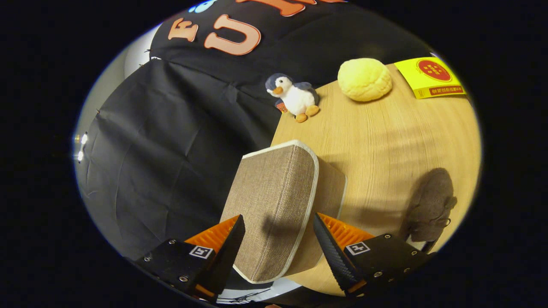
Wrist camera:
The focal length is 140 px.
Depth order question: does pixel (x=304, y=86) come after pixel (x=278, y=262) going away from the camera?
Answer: Yes.
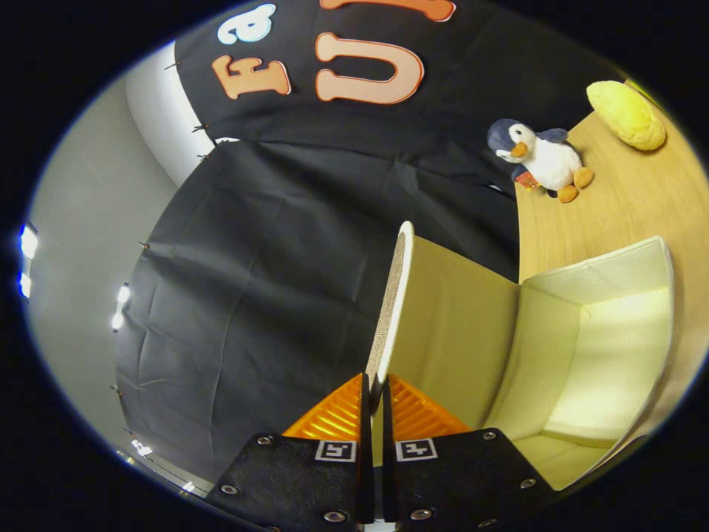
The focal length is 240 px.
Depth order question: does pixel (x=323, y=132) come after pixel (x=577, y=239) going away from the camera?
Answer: Yes.
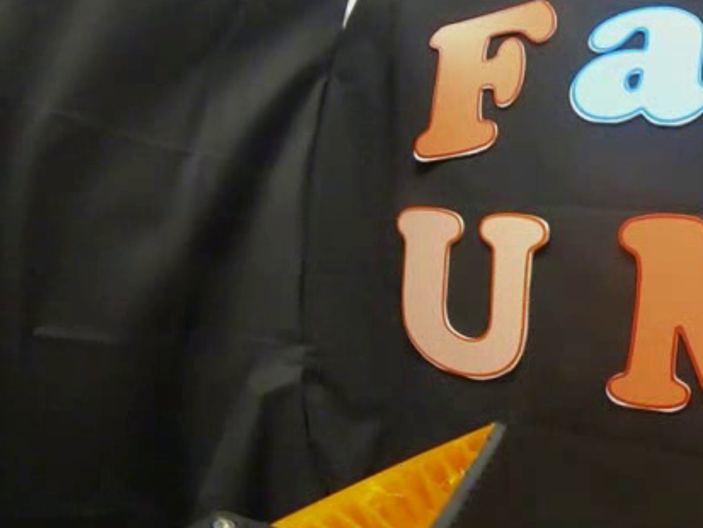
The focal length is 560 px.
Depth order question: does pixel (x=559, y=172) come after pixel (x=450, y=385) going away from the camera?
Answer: No.
